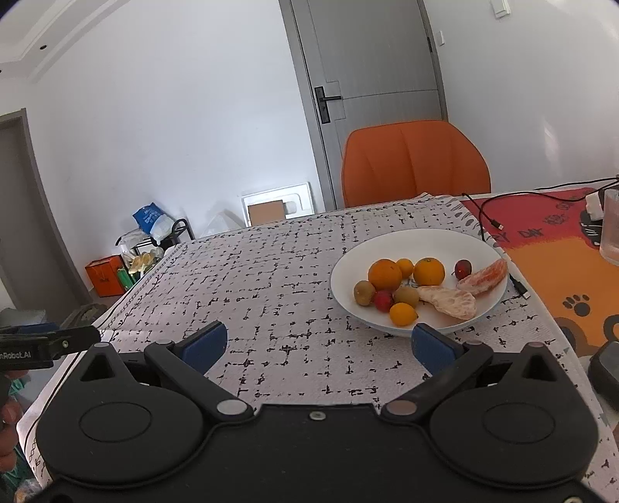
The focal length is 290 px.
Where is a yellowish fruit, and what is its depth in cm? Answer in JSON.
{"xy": [402, 315], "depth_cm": 27.7}
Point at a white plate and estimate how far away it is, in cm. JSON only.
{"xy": [416, 245], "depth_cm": 38.8}
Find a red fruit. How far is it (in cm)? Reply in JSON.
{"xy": [383, 301], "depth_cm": 30.2}
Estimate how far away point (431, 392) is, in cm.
6.1
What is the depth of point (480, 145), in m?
1.227
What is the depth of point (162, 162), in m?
1.787
